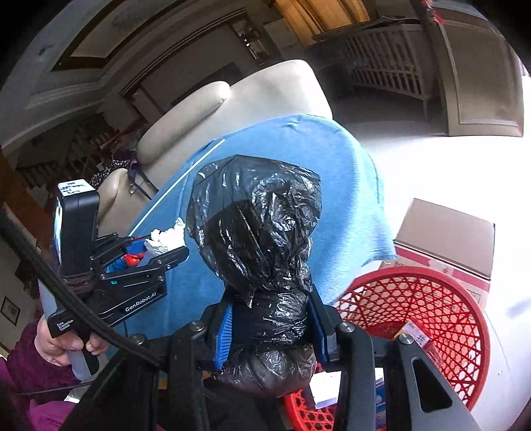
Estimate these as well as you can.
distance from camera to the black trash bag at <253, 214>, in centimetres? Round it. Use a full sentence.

The black trash bag at <253, 214> is at a depth of 9 centimetres.

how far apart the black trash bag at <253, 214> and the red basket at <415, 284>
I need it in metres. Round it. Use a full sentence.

The estimated distance from the red basket at <415, 284> to the black trash bag at <253, 214> is 0.23 metres.

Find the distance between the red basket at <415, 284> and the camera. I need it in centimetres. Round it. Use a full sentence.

The red basket at <415, 284> sits 20 centimetres from the camera.

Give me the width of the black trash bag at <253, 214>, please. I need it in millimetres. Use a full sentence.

The real width of the black trash bag at <253, 214> is roughly 59 millimetres.

